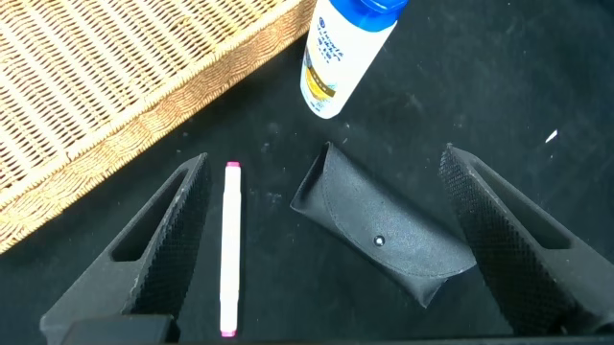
**Question:** I want to know how far the point at x=346, y=55 is from the camera. Answer in inches. Just the number.
**Answer:** 8

**Question:** I want to know how far the point at x=339, y=84 is from the camera. Answer in inches. Just the number.
**Answer:** 10

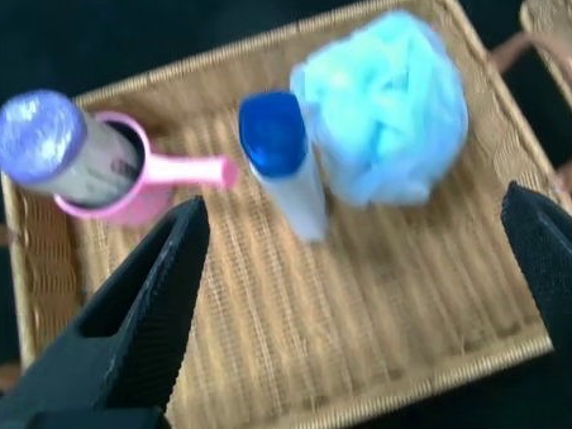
**Question:** I want to know how far the shampoo bottle near x=286, y=162 is from the camera. Answer in inches. Just the number.
**Answer:** 8

**Question:** I want to know how far the pink cup near x=128, y=181 is from the camera. Answer in inches. Just the number.
**Answer:** 13

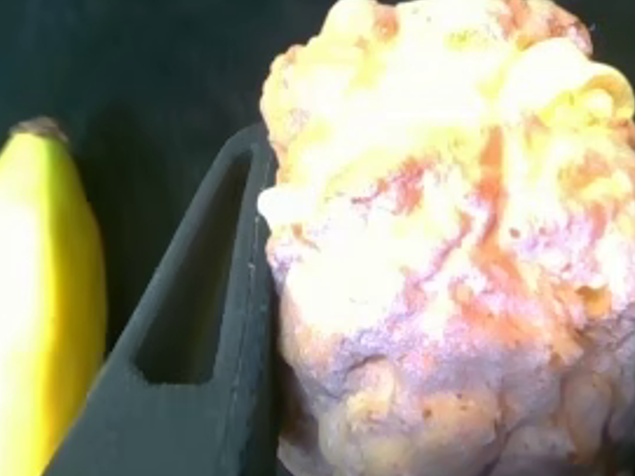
**Question:** I want to know how far the point at x=467, y=446 is from the camera. Answer in inches. Just the number.
**Answer:** 3

**Question:** I want to know how far the bun near x=462, y=259 is from the camera. Answer in inches. Just the number.
**Answer:** 3

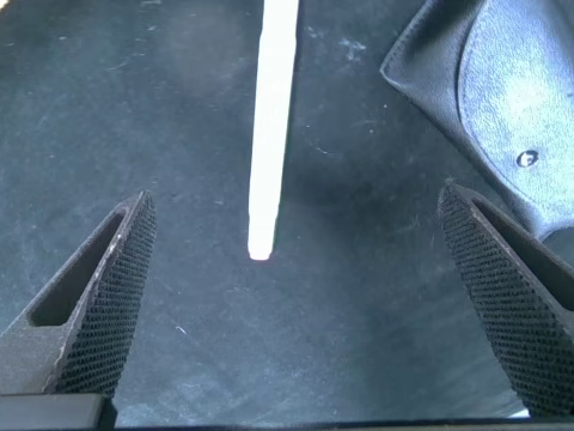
**Question:** I want to know how far the pen near x=272, y=120 is from the camera. Answer in inches. Just the number.
**Answer:** 8

**Question:** I want to know how far the point at x=305, y=167 is from the camera. Answer in inches. Just the number.
**Answer:** 9

